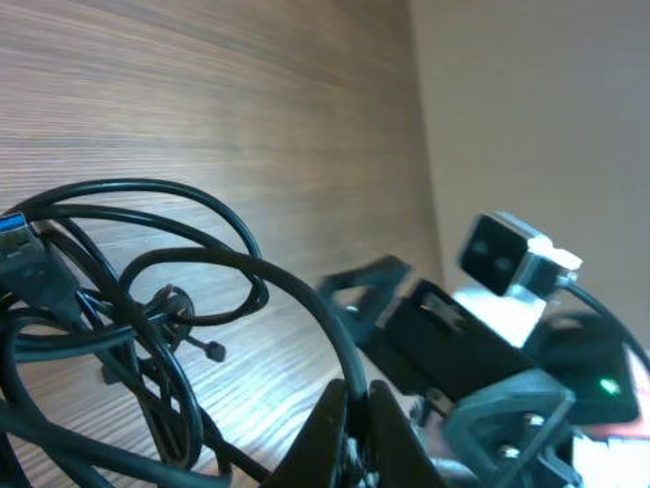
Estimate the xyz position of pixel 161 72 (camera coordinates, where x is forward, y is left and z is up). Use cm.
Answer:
(37.4, 13.4, 14.2)

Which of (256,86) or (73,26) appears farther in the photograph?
(256,86)

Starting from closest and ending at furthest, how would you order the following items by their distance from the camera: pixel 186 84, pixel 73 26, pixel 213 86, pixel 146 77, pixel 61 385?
1. pixel 61 385
2. pixel 73 26
3. pixel 146 77
4. pixel 186 84
5. pixel 213 86

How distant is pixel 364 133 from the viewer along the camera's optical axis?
0.668m

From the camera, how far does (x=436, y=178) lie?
91.0cm

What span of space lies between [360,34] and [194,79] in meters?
0.368

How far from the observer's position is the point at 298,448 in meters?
0.064

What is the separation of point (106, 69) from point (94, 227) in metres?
0.116

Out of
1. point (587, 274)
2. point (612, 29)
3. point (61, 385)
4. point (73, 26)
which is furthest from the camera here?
point (587, 274)

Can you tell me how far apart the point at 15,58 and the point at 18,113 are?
3.4 centimetres

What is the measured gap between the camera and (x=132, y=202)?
355 mm

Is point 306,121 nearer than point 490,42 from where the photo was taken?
Yes

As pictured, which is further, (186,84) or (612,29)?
(612,29)

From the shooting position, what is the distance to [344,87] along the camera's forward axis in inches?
24.63

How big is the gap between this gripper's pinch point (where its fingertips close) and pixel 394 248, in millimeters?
647

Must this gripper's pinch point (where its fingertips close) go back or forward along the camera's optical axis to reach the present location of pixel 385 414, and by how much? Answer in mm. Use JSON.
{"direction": "back", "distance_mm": 21}

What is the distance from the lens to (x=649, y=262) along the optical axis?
752 millimetres

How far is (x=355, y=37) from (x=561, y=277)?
0.538 meters

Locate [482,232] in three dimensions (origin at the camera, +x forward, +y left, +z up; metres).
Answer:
(0.285, -0.105, 0.008)

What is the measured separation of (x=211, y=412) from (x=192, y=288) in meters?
0.112

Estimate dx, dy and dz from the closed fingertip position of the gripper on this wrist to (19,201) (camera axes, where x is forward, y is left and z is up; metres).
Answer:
(0.190, 0.194, 0.060)

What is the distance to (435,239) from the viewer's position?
35.18 inches

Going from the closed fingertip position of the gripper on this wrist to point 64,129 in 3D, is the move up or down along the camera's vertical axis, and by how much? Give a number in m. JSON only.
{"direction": "up", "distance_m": 0.111}

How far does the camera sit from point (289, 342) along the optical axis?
0.487 meters

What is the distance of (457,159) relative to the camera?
882 millimetres

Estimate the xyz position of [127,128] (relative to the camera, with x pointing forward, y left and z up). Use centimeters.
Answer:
(34.7, 14.9, 8.8)

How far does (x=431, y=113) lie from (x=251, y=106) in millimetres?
534
